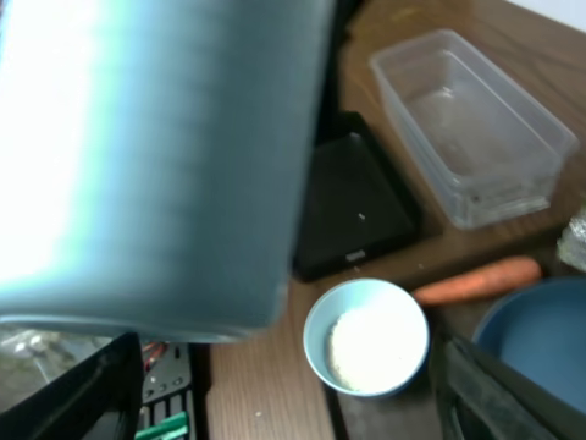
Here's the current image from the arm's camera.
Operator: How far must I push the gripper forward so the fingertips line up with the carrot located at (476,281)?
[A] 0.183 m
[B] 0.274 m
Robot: [B] 0.274 m
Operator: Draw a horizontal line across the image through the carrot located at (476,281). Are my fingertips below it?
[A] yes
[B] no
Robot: [A] yes
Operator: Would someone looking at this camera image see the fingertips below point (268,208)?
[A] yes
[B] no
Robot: [A] yes
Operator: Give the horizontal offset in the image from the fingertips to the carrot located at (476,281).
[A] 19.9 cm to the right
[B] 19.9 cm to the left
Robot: [A] 19.9 cm to the right
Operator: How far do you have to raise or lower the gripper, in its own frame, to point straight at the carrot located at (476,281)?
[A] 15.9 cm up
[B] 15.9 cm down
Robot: [B] 15.9 cm down
